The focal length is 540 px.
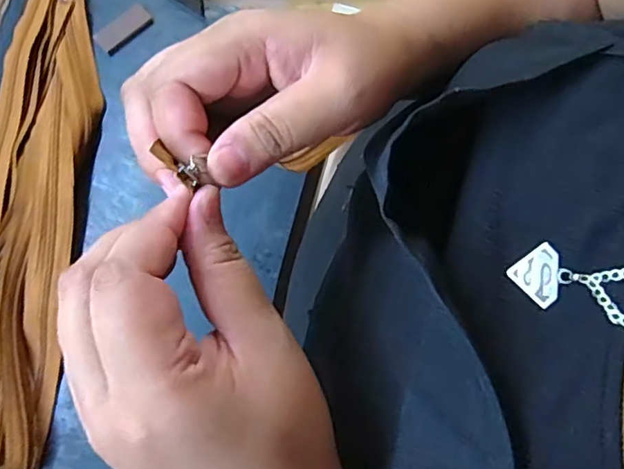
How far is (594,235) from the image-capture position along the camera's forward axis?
20.5 cm

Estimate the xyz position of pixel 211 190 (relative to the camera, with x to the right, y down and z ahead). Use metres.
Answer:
(-0.037, -0.017, 0.196)

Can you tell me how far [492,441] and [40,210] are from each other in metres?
0.362

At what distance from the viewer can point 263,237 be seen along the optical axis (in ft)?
1.429

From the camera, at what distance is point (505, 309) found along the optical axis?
21.8cm

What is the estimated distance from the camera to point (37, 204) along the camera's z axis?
0.414 meters

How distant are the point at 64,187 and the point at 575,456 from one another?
38.4 centimetres

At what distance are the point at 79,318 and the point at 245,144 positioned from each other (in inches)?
3.26

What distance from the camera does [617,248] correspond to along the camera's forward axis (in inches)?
7.83

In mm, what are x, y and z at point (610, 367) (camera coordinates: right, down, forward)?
(103, 45, 192)

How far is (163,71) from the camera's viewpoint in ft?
0.643

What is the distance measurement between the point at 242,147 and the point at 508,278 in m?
0.119

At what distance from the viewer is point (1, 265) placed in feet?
1.325

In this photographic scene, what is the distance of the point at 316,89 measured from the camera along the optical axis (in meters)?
0.202

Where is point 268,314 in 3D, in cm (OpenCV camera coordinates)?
(-1.6, 2.8, 19.5)

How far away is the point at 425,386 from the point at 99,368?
4.85 inches

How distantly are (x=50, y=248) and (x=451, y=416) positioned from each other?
32.9 cm

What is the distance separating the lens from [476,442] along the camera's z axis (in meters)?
0.200
